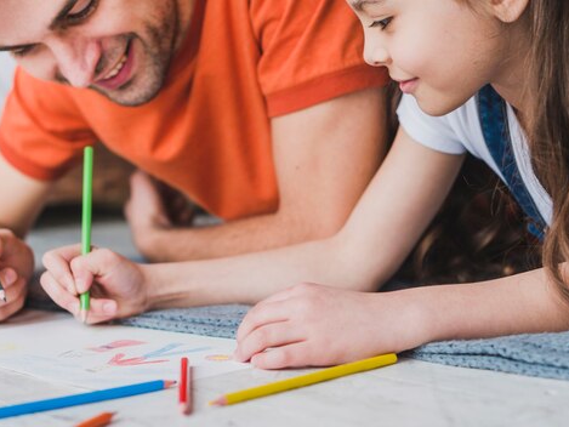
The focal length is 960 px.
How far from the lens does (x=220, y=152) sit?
165 centimetres

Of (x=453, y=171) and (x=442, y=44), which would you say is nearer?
(x=442, y=44)

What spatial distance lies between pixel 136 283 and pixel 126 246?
1.11 m

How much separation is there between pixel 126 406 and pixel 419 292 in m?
0.35

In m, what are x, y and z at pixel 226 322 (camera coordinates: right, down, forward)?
(-0.07, 0.14, 1.19)

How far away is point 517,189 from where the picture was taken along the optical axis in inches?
50.6

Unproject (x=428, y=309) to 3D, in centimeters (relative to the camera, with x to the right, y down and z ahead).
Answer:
(16, 10, 104)

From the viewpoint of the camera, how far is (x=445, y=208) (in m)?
1.48

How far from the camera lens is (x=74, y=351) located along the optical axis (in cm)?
114

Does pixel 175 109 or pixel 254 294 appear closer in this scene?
pixel 254 294

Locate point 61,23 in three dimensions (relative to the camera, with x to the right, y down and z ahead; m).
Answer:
(-0.31, -0.27, 1.33)

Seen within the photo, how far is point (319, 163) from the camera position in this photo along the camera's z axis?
1399 mm

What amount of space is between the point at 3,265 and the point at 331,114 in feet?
1.74

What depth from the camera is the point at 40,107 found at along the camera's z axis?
67.6 inches

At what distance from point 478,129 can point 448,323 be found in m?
0.30

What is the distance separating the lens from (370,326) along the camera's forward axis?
3.33ft

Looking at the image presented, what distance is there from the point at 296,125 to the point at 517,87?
38 cm

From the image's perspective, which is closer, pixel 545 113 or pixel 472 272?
pixel 545 113

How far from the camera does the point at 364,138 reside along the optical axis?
1.39m

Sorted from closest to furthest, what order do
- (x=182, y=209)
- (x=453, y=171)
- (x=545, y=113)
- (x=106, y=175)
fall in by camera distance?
(x=545, y=113)
(x=453, y=171)
(x=182, y=209)
(x=106, y=175)

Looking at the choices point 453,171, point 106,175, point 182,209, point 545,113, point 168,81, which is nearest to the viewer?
point 545,113

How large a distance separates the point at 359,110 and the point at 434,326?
0.44 m

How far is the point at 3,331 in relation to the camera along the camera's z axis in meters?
1.29
